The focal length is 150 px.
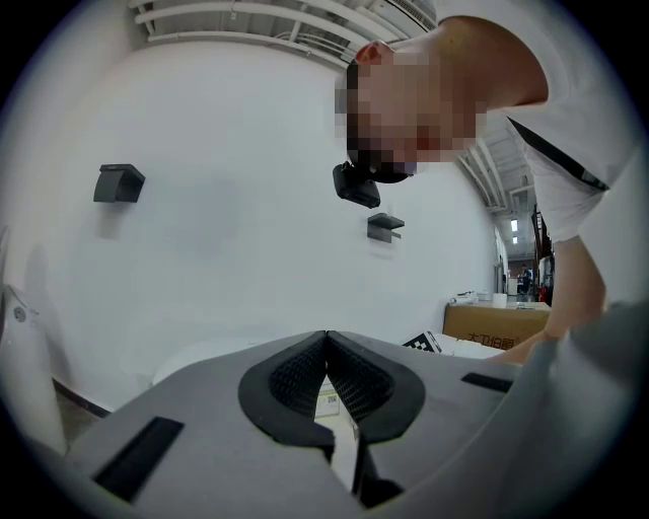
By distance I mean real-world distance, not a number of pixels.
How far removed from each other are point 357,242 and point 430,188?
1.074 meters

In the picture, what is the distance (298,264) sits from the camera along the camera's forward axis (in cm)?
59.1

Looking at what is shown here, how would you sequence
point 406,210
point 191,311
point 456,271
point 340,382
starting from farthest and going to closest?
point 456,271 → point 406,210 → point 191,311 → point 340,382

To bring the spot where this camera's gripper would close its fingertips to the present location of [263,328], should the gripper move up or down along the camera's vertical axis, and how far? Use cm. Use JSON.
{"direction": "down", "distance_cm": 20.6}

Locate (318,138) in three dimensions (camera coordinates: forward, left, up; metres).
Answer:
(0.687, 0.017, 0.643)

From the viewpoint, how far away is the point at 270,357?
0.072 metres

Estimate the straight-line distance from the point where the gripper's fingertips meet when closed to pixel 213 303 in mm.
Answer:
524

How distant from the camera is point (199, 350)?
1.338ft

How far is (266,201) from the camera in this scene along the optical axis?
21.92 inches

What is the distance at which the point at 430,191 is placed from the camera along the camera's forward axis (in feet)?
3.712

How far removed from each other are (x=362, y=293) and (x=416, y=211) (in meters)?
0.755

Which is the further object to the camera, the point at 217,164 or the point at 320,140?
the point at 320,140

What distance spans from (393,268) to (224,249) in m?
0.827

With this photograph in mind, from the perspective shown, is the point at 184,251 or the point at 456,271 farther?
the point at 456,271

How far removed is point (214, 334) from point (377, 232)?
2.831 ft

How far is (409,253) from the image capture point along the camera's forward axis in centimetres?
89.1

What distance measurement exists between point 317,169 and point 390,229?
1.682 ft

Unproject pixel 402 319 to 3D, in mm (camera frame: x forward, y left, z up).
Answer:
(824, -483, -370)

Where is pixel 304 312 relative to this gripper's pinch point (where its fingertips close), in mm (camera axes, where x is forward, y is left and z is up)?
(474, 77, -161)

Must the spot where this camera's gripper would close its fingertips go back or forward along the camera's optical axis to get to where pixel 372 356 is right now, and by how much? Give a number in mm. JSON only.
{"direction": "back", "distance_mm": 38}

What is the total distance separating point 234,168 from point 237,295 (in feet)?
1.624

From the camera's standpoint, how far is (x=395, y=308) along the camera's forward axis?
2.639 ft

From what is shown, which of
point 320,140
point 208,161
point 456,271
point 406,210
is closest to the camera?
point 208,161

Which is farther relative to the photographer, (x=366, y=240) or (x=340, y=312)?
(x=366, y=240)

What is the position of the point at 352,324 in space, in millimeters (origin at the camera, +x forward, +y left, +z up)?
(672, -141, -310)

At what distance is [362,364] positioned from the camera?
0.072 meters

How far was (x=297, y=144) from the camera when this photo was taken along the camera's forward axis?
2.076 feet
